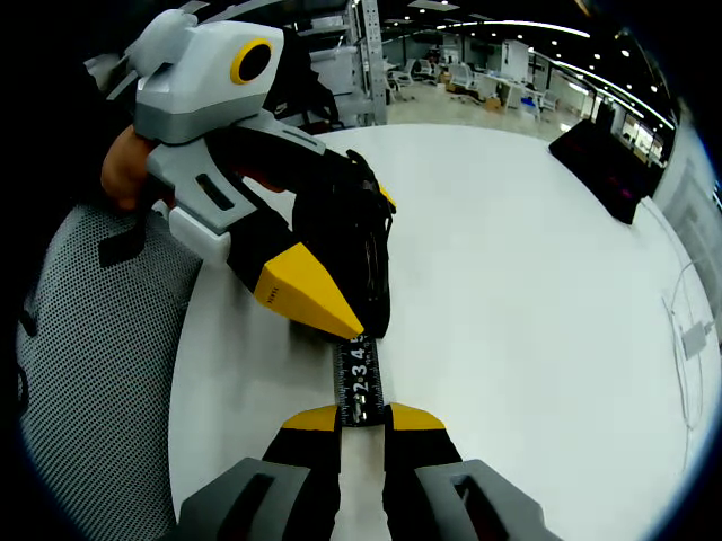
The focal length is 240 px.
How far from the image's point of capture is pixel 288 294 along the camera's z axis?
92 millimetres

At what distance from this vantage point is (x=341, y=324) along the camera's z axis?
0.329 feet

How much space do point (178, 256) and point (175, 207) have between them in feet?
0.590

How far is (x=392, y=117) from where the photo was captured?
2.123m

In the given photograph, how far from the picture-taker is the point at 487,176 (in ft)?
0.815

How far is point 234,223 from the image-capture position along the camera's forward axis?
0.082m

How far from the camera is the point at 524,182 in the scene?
0.779 feet

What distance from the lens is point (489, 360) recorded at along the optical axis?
0.131 metres

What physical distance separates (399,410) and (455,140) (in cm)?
40.0

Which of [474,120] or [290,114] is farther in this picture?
[474,120]

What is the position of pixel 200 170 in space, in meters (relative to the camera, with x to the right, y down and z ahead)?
(-0.075, -0.053, 0.081)

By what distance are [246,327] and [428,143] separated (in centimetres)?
35.2

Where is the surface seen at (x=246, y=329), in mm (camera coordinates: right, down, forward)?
(-86, 32, 160)

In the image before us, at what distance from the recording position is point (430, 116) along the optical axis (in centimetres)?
210.8

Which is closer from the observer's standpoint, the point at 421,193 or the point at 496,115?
the point at 421,193

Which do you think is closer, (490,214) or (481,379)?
(481,379)

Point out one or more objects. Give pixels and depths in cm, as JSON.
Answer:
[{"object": "blade", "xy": [362, 378], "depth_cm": 11.6}]

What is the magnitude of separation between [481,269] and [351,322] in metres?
0.119
